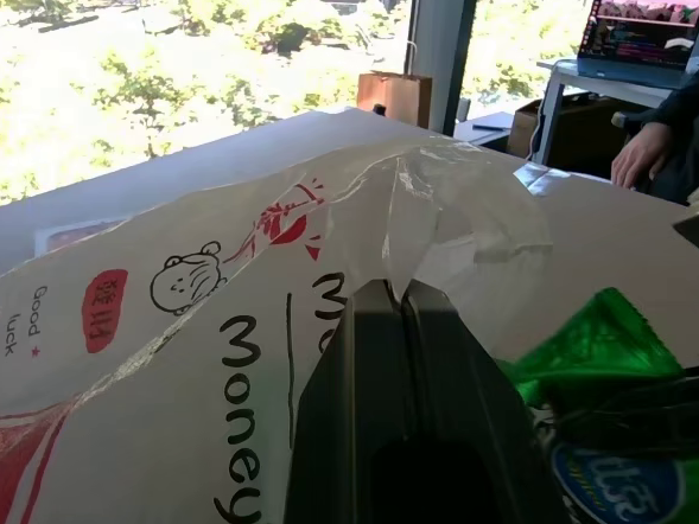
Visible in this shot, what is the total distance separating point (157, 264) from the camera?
15.2 centimetres

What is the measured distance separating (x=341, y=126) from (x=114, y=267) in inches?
26.45

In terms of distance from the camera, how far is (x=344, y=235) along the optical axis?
4.64 inches

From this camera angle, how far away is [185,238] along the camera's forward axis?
0.514 ft

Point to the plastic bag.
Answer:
(203,331)

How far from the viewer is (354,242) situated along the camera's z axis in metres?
0.115

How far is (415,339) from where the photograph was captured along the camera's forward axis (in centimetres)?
7.2

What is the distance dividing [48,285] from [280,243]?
97 millimetres

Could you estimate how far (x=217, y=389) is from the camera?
0.095 m

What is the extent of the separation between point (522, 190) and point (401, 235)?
4.9cm

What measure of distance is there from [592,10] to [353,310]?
1542 mm

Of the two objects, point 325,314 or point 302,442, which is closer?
point 302,442

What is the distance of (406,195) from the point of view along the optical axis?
118 mm

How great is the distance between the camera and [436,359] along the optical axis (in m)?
0.069

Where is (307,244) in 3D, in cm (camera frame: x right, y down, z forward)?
(-1.0, -0.4, 12.0)

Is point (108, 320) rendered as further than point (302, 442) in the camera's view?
Yes

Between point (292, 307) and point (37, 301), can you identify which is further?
point (37, 301)

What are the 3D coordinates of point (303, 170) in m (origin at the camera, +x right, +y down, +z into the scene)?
(-0.015, -0.030, 0.153)
